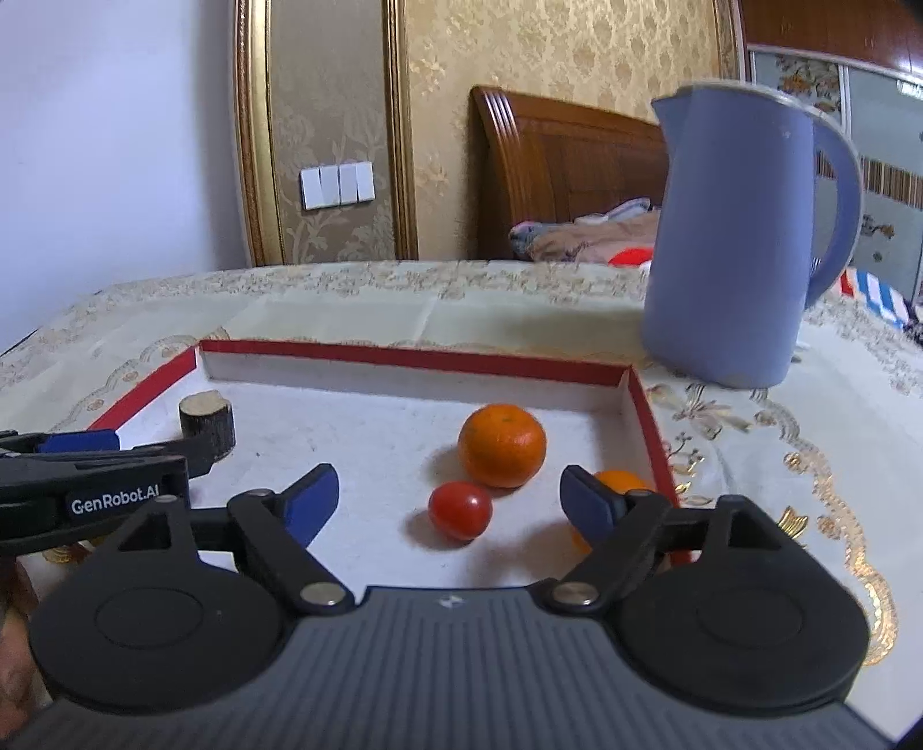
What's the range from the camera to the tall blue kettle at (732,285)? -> 10.2 inches
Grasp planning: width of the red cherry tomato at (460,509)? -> 1.1 inches
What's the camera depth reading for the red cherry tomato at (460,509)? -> 6.7 inches
